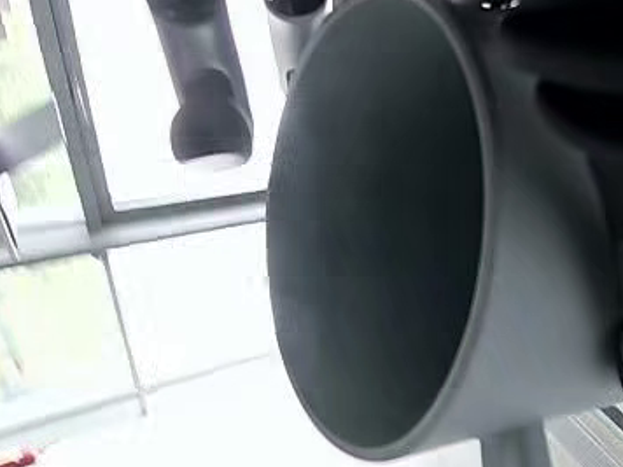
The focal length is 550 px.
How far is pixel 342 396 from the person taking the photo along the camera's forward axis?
12.4 centimetres

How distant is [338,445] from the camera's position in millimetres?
109

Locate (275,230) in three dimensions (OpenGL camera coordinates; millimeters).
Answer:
(-9, 1, -140)

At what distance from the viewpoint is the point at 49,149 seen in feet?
5.882

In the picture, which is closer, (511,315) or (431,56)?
(511,315)

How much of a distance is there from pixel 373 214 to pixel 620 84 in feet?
0.292

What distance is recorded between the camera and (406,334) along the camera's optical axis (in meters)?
0.134

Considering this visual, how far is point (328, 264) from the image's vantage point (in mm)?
139

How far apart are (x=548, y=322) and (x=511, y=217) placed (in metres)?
0.018

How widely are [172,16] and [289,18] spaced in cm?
2.3

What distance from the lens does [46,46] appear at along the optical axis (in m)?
1.812

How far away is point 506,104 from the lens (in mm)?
73

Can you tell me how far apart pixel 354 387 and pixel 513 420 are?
0.048 m

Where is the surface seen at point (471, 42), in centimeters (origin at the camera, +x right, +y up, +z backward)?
(2.2, 2.6, -7.4)

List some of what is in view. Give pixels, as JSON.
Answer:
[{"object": "mug", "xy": [399, 212]}]

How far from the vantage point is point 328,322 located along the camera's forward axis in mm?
136

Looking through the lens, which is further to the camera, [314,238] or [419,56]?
[314,238]

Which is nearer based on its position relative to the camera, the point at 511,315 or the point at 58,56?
the point at 511,315
